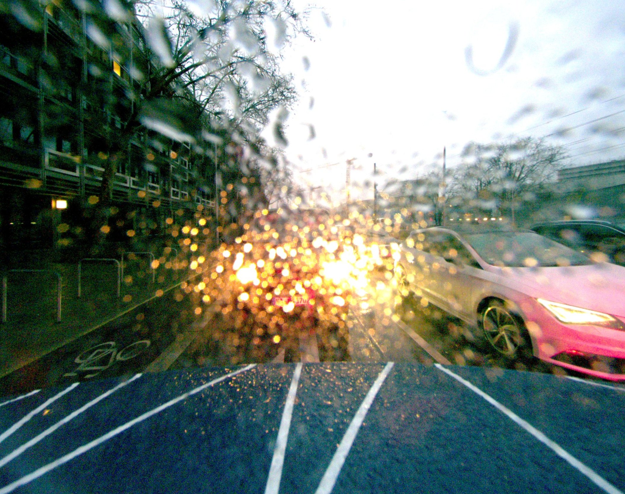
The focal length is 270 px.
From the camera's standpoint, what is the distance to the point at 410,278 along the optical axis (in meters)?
5.20

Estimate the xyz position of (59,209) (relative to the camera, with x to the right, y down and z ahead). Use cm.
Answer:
(-1511, -222, 1524)

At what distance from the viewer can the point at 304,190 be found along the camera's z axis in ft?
205

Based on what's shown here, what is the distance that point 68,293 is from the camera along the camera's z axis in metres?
6.61

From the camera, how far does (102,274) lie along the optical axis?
898cm

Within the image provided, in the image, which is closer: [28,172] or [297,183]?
[28,172]

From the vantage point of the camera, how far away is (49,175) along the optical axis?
43.2 ft

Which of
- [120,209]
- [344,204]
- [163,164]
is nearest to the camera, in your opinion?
[120,209]

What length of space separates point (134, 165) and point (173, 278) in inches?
870

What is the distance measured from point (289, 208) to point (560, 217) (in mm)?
48571

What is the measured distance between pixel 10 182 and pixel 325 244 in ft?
49.4

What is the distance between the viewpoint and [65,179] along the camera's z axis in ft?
46.6

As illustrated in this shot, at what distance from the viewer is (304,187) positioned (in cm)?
6250

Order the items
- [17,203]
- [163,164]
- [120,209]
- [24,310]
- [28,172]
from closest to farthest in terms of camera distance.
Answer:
1. [24,310]
2. [28,172]
3. [17,203]
4. [120,209]
5. [163,164]

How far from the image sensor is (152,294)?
22.2ft

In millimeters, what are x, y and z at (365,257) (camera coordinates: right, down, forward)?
(1905, 359, 9928)

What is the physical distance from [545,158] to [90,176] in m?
83.1

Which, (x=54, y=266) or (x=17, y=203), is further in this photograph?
(x=17, y=203)

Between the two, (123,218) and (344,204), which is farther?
(344,204)

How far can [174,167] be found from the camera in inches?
1104

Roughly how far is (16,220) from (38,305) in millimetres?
20643

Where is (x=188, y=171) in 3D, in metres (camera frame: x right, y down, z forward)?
(-15.46, -9.35, 32.17)

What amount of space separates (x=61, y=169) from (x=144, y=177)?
752cm
